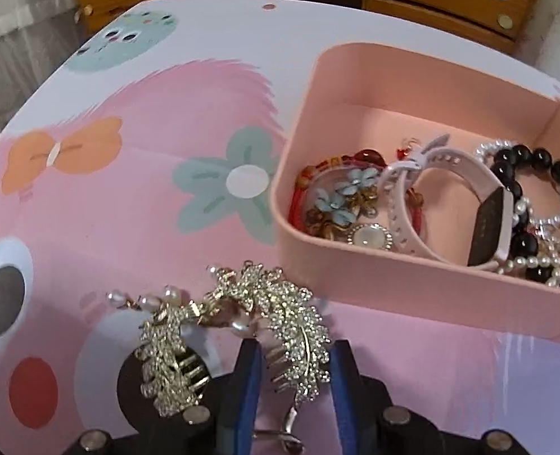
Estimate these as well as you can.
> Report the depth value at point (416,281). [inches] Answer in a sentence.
The range from the camera to point (416,281) is 4.1 inches.
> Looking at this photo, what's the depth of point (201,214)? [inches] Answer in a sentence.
The z-distance from the camera to point (201,214) is 6.3 inches.
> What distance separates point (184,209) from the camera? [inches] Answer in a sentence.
The picture puts point (184,209) at a depth of 6.4 inches.
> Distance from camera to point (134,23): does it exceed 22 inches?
No
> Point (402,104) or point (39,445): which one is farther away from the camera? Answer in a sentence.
Seen from the camera, of point (402,104) and point (39,445) the further one is point (402,104).
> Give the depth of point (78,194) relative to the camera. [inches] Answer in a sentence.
Looking through the camera, point (78,194) is about 6.7 inches away.
